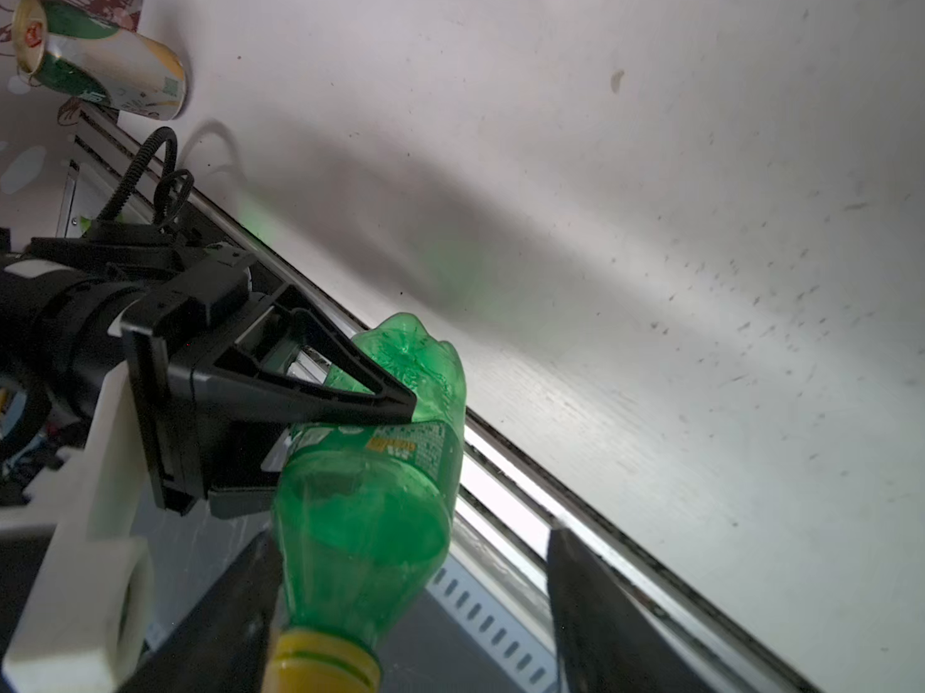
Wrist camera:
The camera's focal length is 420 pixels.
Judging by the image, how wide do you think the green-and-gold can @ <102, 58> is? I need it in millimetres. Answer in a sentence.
The true width of the green-and-gold can @ <102, 58> is 63 millimetres.
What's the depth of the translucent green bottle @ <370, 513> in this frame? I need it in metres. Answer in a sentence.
The depth of the translucent green bottle @ <370, 513> is 0.132 metres.
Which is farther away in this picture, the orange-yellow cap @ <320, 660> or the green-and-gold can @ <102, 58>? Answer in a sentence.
Of the orange-yellow cap @ <320, 660> and the green-and-gold can @ <102, 58>, the one farther from the camera is the green-and-gold can.
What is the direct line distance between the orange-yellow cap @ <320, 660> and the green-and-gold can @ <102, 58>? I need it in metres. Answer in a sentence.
The distance separating the orange-yellow cap @ <320, 660> and the green-and-gold can @ <102, 58> is roughly 0.431 metres.
